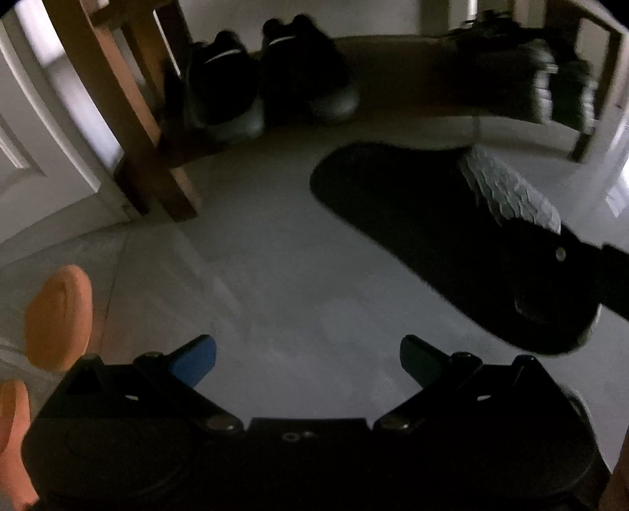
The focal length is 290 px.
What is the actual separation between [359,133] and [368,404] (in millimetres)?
366

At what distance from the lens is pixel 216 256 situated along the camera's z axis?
33.6cm

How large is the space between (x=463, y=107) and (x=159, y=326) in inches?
16.70

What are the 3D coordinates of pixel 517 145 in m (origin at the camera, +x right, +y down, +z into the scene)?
(0.331, -0.194, 0.349)

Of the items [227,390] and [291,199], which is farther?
[291,199]

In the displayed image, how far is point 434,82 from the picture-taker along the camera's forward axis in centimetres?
28.7

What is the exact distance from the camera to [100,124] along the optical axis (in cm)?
27.6

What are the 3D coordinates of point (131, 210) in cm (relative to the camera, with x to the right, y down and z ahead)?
(-26.9, -8.5, 37.8)

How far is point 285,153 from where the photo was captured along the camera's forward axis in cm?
41.2

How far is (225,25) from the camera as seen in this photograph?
0.413m

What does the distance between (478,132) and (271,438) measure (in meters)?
0.491

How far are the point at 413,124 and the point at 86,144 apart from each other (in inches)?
18.37

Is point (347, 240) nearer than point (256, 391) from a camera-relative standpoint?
No

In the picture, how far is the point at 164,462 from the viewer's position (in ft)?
0.139

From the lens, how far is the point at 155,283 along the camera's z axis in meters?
0.331

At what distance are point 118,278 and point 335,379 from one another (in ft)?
1.049

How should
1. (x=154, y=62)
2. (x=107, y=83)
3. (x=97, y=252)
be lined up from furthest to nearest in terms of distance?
1. (x=97, y=252)
2. (x=154, y=62)
3. (x=107, y=83)

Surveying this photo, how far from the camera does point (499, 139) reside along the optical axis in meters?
0.361

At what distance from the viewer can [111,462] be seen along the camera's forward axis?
3.8 cm

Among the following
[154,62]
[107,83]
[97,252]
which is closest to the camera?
[107,83]

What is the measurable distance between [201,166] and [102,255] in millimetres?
219

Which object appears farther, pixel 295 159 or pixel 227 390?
pixel 295 159

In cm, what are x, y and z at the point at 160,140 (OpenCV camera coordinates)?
(-16.6, -14.0, 27.2)
